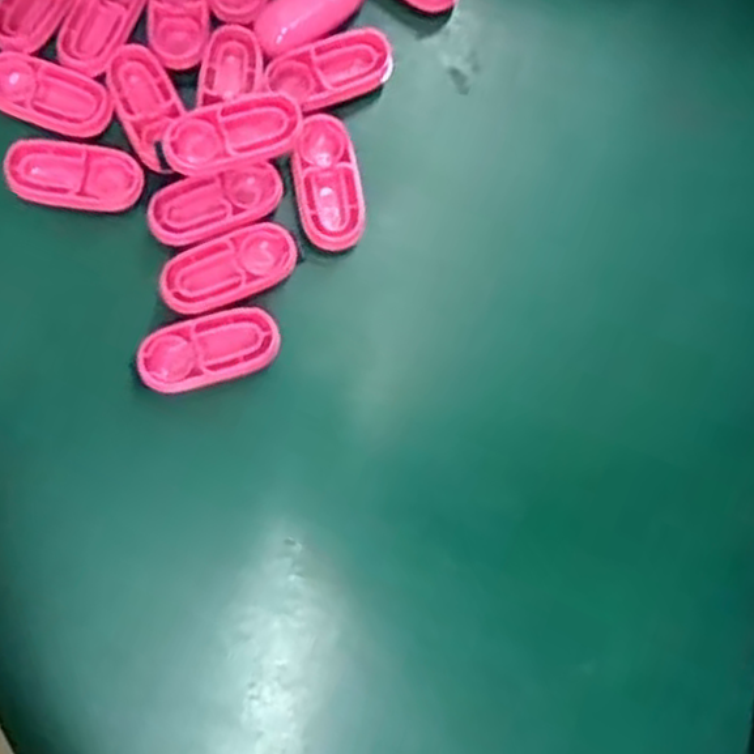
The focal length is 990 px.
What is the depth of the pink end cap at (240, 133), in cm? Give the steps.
Edge pixels: (161, 151), (302, 117)
Actual size ≈ 3.6 cm
Size in the image = sqrt((302 - 161)^2 + (151 - 117)^2) = 145 px
Distance from the camera = focal length * actual size / size in the image = 990 * 3.6 / 145 = 24.6 cm
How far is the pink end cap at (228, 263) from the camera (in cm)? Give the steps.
Edge pixels: (160, 298), (296, 243)
Actual size ≈ 3.6 cm
Size in the image = sqrt((296 - 160)^2 + (298 - 243)^2) = 147 px
Distance from the camera = focal length * actual size / size in the image = 990 * 3.6 / 147 = 24.2 cm
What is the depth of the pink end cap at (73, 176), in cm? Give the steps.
Edge pixels: (2, 167), (144, 186)
Actual size ≈ 3.6 cm
Size in the image = sqrt((144 - 2)^2 + (186 - 167)^2) = 143 px
Distance from the camera = focal length * actual size / size in the image = 990 * 3.6 / 143 = 24.9 cm
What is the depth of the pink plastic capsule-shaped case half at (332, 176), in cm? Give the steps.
Edge pixels: (316, 114), (340, 253)
Actual size ≈ 3.5 cm
Size in the image = sqrt((340 - 316)^2 + (253 - 114)^2) = 141 px
Distance from the camera = focal length * actual size / size in the image = 990 * 3.5 / 141 = 24.6 cm
